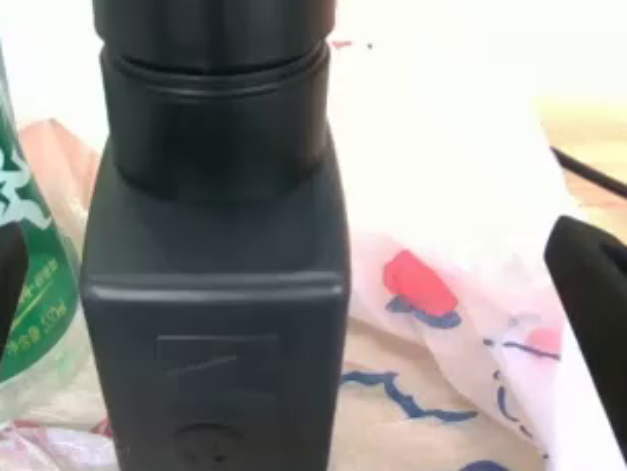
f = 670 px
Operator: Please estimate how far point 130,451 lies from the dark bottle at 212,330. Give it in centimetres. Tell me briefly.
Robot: Around 3 cm, point to point.
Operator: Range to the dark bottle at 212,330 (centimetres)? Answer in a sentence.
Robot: The camera is 9 cm from the dark bottle at 212,330.
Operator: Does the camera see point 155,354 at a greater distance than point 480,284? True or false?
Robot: false
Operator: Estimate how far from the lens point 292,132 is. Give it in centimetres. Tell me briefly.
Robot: Approximately 9 cm.
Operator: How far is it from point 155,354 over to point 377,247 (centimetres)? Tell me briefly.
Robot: Approximately 14 cm.
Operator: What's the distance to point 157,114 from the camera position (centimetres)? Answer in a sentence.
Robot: I'd estimate 9 cm.
